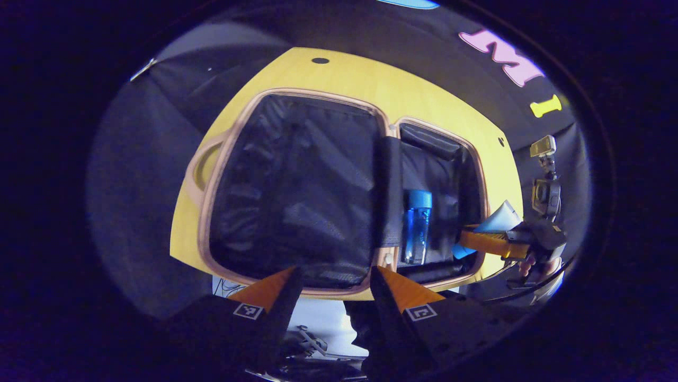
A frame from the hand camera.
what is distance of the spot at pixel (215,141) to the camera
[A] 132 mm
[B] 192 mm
B

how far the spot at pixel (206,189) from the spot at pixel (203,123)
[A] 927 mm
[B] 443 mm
B

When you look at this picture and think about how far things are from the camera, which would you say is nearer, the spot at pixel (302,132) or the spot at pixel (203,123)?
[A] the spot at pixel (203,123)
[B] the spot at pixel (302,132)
B

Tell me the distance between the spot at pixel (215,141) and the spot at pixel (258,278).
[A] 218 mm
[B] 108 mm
A

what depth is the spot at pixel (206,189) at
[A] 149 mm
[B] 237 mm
A

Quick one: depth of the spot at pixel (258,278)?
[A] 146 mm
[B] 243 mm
A

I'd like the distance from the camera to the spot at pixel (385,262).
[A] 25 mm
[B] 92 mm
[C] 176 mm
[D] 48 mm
C

